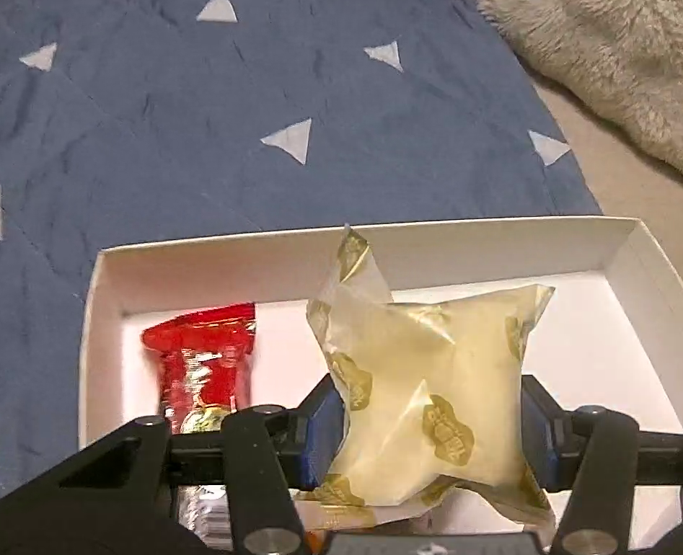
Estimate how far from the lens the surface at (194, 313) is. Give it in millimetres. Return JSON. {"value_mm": 261}
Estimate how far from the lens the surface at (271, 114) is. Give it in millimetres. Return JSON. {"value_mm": 367}
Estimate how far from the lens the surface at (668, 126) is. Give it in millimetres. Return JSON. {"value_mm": 414}
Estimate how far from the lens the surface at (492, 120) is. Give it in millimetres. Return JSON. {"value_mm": 404}
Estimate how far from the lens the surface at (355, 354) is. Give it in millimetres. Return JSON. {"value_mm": 145}
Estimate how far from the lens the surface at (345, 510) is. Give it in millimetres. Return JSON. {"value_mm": 129}
